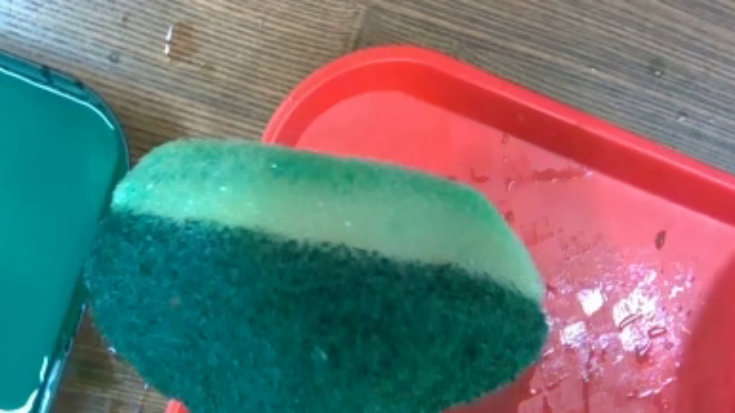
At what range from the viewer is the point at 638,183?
0.254 m

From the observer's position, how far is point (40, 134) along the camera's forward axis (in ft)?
0.657

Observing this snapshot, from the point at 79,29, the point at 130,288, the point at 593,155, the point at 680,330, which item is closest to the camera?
the point at 130,288

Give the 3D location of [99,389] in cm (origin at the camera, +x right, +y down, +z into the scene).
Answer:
(-10.4, 7.1, 22.4)

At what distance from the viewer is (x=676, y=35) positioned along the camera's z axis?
0.252 meters

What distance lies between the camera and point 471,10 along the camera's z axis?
0.232 metres

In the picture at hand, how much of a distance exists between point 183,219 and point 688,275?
0.254 meters

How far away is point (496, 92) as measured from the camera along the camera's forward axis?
22.0cm

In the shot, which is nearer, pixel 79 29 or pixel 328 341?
pixel 328 341

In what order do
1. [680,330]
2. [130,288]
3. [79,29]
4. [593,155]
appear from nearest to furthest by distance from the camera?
[130,288]
[79,29]
[593,155]
[680,330]

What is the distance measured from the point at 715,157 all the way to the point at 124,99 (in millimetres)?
229

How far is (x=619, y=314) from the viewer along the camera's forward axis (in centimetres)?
26.7

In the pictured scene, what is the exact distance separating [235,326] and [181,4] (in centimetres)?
16.8

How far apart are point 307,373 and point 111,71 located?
17.0 centimetres

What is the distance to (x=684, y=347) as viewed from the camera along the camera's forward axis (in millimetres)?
278

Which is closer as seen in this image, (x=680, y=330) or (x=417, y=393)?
(x=417, y=393)

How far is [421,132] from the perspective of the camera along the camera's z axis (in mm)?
232

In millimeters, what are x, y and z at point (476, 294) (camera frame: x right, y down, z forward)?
(12, 10, 74)

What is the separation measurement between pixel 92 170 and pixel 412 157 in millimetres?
114

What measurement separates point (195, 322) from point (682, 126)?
0.242m

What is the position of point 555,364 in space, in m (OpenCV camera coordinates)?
(0.077, 0.066, 0.265)

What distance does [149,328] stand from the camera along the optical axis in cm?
7.0

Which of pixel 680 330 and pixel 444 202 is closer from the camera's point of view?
pixel 444 202
